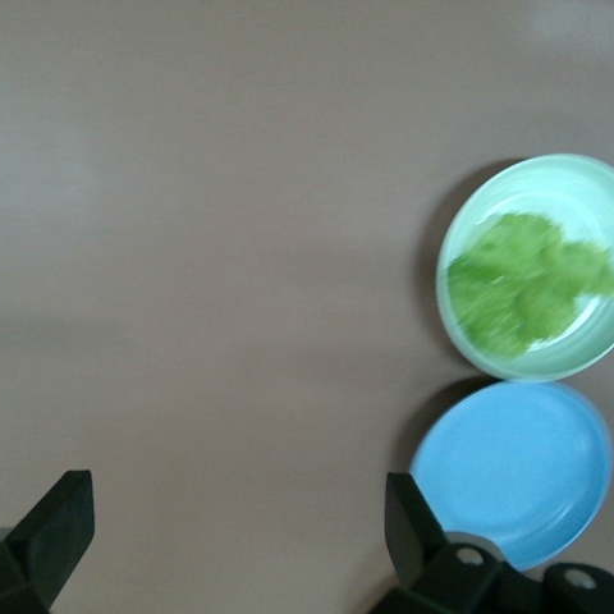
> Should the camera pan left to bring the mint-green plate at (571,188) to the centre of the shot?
no
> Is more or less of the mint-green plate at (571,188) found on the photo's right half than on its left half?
more
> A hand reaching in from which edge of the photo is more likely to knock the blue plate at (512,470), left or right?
right
